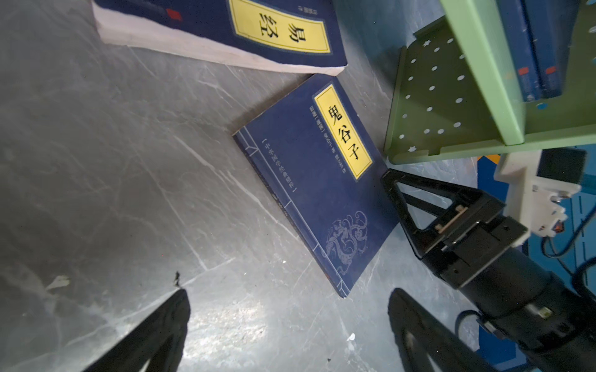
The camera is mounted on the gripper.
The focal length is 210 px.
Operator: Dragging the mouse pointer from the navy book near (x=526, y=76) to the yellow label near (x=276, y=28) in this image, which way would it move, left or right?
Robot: Left.
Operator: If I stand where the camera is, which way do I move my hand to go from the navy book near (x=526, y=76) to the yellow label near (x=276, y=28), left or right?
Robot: Left.
